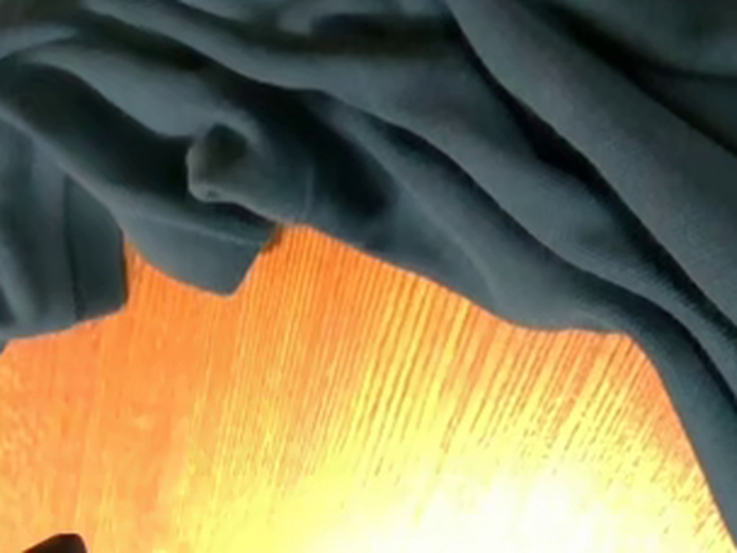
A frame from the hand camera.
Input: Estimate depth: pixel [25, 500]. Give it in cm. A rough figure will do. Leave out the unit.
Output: 38
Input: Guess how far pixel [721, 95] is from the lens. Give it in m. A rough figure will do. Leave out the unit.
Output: 0.16
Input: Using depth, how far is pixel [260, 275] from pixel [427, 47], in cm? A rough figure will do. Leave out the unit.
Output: 11
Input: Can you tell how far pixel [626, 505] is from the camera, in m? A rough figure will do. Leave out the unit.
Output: 0.20
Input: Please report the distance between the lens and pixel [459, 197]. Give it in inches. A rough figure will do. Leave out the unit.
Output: 7
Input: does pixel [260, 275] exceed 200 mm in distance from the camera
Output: Yes.
